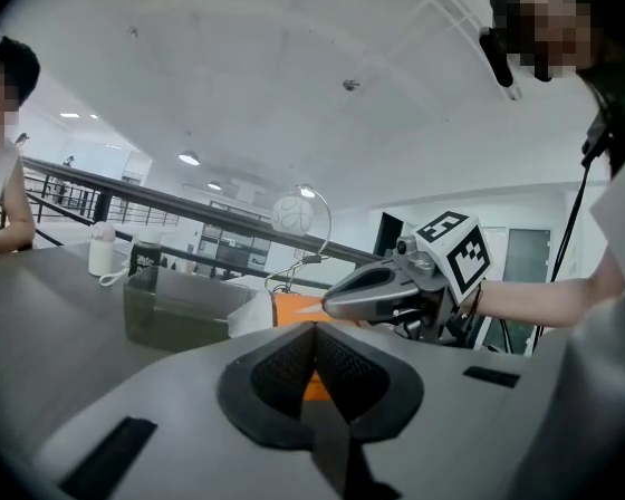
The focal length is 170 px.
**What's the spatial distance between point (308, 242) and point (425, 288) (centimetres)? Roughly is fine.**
64cm.

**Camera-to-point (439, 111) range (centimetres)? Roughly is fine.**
178cm.

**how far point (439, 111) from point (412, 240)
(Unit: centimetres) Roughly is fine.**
331cm.

